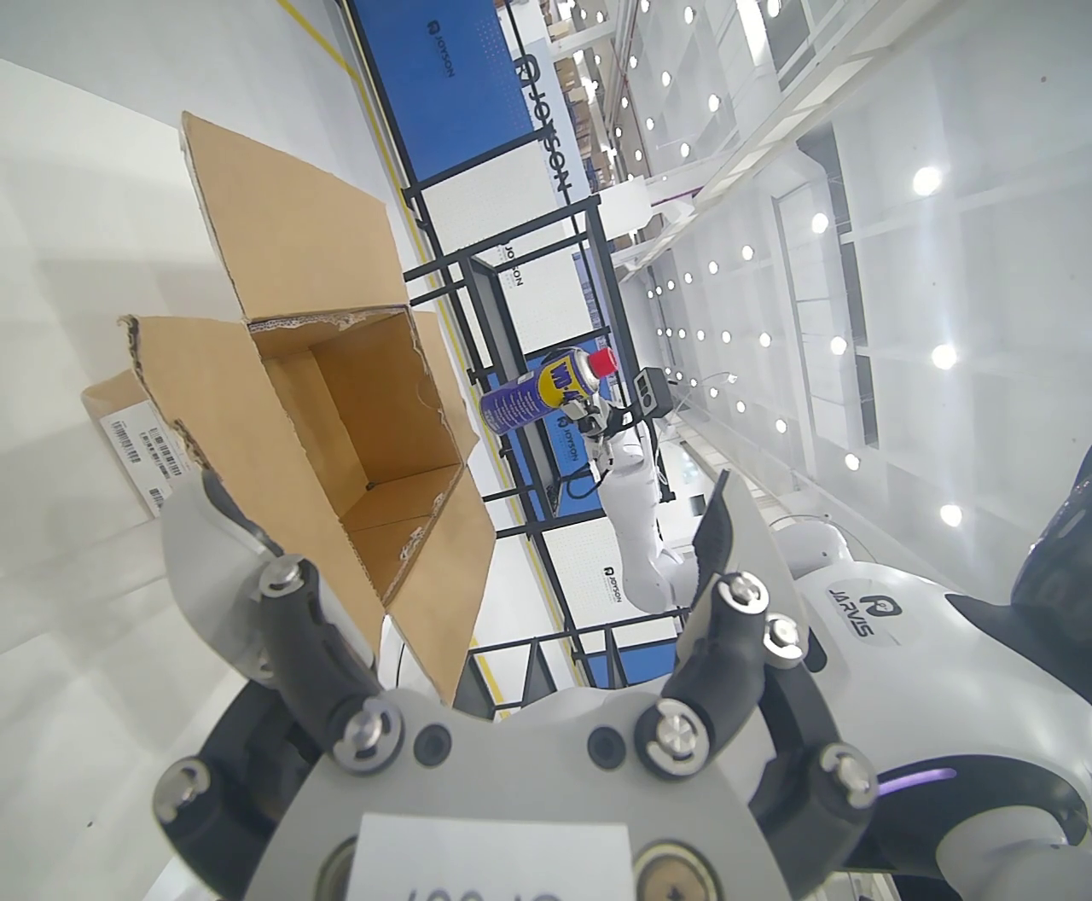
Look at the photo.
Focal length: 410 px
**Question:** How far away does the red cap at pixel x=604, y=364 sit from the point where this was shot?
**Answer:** 51.6cm

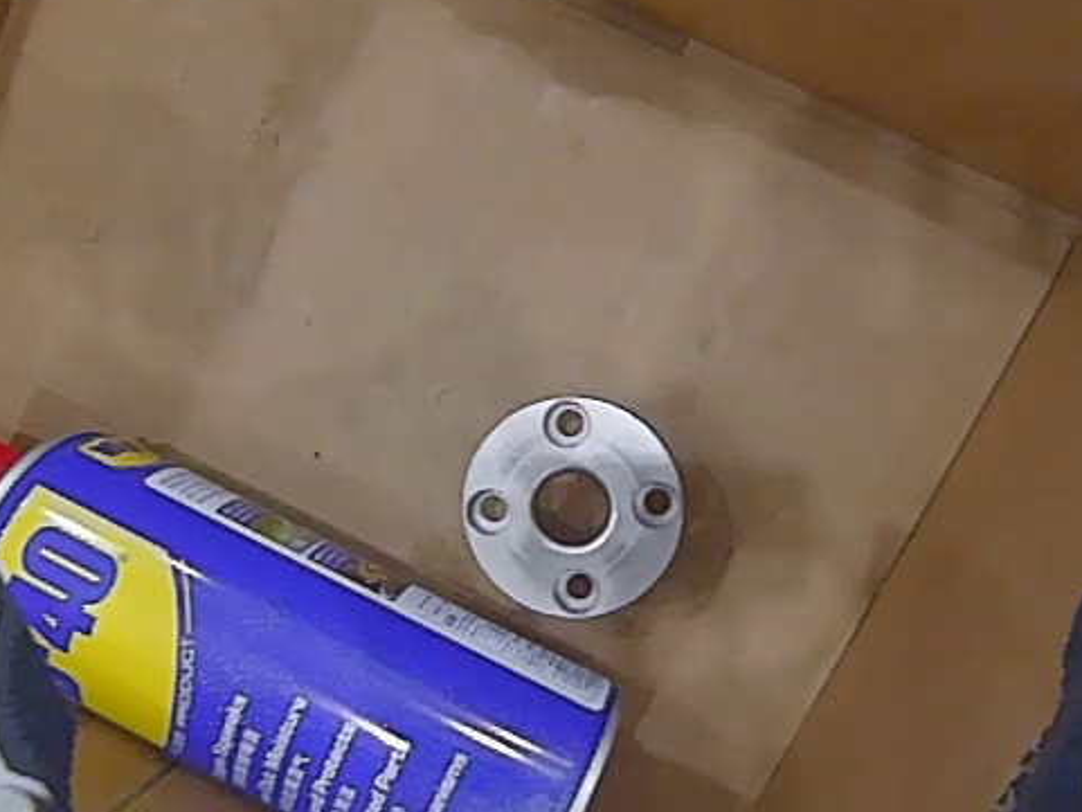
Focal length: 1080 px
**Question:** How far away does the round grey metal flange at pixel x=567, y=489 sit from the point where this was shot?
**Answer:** 27.0cm

